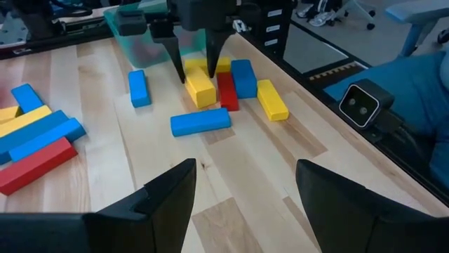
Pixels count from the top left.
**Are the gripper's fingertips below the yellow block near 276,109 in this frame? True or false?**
True.

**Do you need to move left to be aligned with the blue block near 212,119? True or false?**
True.

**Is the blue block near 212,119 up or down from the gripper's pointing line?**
Down.

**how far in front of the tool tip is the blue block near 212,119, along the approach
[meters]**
Approx. 0.180 meters.

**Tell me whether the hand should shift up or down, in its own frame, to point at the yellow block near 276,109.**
Down.

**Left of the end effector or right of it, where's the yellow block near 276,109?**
Right.

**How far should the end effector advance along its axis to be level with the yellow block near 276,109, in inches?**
Approx. 7.6 inches.

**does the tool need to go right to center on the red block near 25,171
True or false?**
False.

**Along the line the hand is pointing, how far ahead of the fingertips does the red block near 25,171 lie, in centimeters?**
Approx. 11.4 centimeters.

